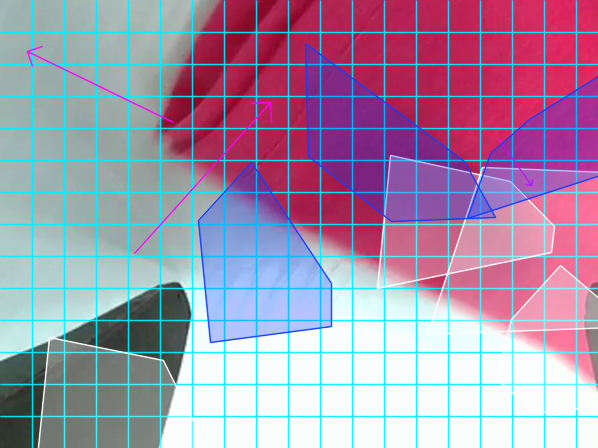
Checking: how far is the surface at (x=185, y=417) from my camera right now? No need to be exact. Around 18 centimetres.
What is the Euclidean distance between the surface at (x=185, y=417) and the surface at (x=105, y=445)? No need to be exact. Around 7 centimetres.
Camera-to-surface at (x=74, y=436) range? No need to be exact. Around 11 centimetres.
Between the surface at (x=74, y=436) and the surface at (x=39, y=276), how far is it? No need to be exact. Around 6 centimetres.
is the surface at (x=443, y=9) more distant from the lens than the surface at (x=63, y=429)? Yes.
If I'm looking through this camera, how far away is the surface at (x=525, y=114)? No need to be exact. Around 17 centimetres.
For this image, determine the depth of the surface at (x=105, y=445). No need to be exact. Around 12 centimetres.
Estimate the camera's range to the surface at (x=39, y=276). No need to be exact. Around 16 centimetres.
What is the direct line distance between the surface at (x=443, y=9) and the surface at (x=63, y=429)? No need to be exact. Around 11 centimetres.
